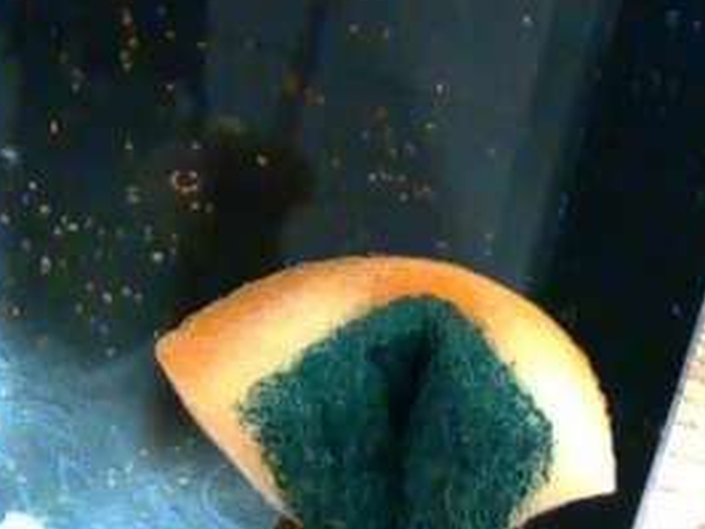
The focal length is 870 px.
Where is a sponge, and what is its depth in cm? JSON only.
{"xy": [392, 389], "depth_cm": 8.2}
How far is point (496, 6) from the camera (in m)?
0.16
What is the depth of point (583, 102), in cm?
16.4
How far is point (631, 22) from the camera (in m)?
0.16
